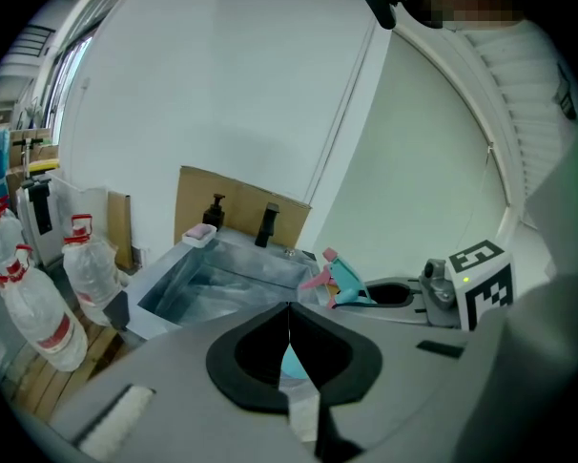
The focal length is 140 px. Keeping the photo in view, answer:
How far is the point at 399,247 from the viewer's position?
0.892 m

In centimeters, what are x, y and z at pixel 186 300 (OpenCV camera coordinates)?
(-30.7, 20.7, 35.2)

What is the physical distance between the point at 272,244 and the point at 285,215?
140 millimetres

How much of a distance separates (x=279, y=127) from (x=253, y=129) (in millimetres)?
108

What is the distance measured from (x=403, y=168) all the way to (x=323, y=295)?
0.851 meters

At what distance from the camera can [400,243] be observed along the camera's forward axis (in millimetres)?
881

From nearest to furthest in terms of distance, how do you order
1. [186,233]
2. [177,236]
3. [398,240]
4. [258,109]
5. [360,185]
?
[186,233], [258,109], [177,236], [360,185], [398,240]

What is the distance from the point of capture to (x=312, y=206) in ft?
2.044

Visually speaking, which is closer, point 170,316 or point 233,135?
point 170,316

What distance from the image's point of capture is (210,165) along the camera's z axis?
0.538 meters

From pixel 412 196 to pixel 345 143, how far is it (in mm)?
614

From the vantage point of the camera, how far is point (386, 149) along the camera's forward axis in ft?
2.110

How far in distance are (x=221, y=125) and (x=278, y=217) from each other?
0.460 metres

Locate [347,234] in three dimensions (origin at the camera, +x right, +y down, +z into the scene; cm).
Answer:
(34.3, 1.6, 81.0)

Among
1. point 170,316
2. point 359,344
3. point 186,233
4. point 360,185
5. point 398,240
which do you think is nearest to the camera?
point 359,344

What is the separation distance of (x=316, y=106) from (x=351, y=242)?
0.726 metres

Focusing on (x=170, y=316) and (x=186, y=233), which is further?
(x=186, y=233)

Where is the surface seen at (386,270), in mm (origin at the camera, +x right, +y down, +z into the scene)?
(744, 295, 959)

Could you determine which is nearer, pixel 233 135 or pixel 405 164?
pixel 233 135

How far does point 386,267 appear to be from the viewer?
0.947 meters

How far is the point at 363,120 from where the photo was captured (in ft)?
1.621

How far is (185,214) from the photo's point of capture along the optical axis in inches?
23.08

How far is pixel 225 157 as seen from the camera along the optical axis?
535 mm
